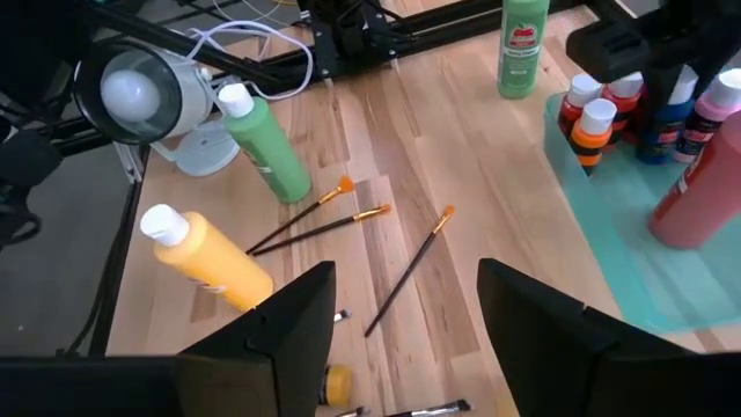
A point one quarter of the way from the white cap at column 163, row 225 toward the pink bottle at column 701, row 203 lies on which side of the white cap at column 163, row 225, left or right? right
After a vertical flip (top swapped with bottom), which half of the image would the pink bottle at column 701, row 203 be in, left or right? right
